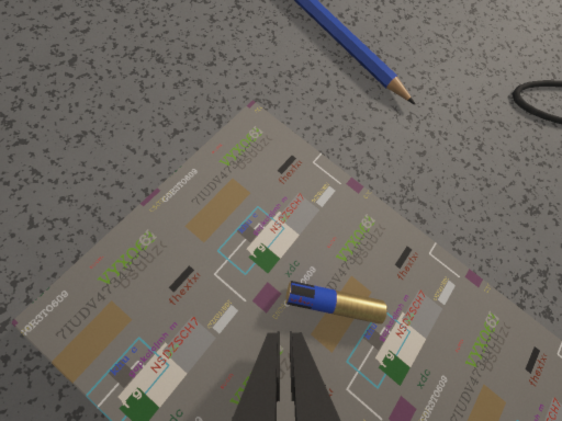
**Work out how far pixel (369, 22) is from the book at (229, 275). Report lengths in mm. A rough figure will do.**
214 mm.

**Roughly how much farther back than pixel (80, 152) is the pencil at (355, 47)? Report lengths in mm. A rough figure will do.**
36 mm.

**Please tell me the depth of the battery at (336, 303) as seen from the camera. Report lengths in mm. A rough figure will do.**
118 mm.

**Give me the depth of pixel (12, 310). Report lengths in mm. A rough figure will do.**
128 mm.

